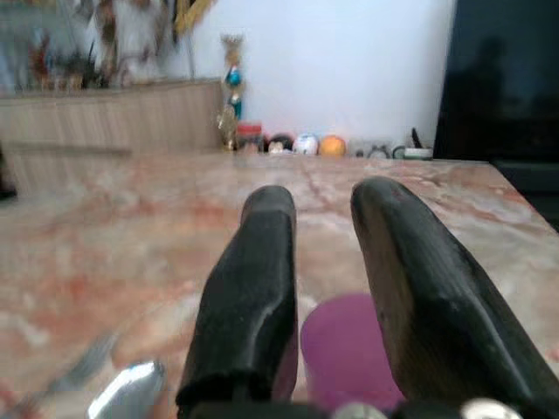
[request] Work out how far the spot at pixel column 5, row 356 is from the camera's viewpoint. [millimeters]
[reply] 292 mm
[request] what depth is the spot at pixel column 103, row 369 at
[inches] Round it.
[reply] 11 in
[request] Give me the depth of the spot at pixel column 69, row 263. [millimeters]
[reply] 434 mm
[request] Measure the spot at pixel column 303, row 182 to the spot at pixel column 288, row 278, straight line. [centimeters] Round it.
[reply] 63 cm
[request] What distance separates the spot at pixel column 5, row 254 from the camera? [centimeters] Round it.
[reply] 47 cm
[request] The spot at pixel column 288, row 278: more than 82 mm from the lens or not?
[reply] No
